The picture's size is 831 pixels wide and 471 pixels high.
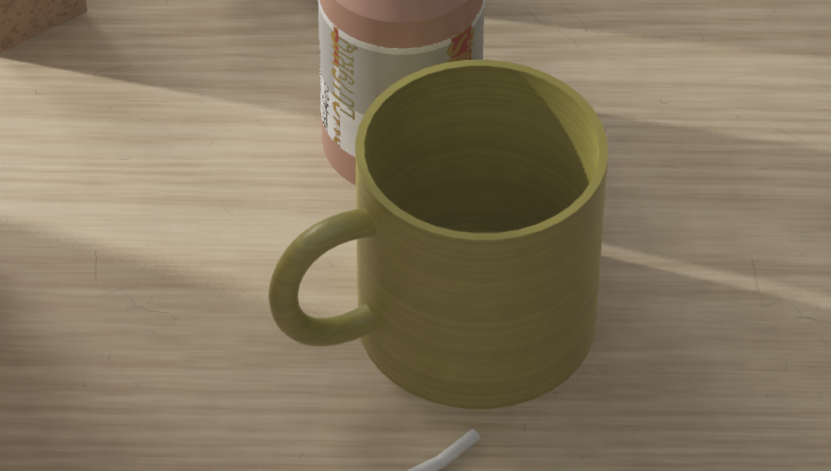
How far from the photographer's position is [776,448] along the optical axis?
1052 mm

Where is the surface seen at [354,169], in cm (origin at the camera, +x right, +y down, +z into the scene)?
(-2.2, -2.4, 113.0)

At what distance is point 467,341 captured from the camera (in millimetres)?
1038

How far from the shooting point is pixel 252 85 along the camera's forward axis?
3.843 ft

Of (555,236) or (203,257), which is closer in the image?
(555,236)

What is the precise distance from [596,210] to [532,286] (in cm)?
3.3

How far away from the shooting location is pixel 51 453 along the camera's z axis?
1.049 meters

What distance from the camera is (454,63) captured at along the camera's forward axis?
3.468 ft

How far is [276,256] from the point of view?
1112mm

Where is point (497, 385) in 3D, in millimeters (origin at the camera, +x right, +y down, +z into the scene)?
(28, 51, 1055)

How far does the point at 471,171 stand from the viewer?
43.07 inches

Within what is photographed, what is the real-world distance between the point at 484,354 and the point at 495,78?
96 millimetres

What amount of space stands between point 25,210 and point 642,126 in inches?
9.10

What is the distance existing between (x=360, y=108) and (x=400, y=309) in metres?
0.096

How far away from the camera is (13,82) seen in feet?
3.845

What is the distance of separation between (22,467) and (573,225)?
0.205m

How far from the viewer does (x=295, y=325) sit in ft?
3.411

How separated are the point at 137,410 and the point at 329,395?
6.6 cm

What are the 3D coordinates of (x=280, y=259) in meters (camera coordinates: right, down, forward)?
(-0.045, 0.008, 1.023)
